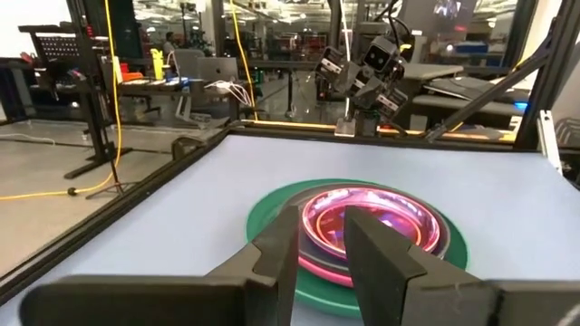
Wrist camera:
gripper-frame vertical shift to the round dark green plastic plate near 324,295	down by 5.5 in
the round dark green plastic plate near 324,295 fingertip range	6.9 in
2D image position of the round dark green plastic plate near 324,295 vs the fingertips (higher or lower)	lower
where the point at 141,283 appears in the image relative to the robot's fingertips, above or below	below
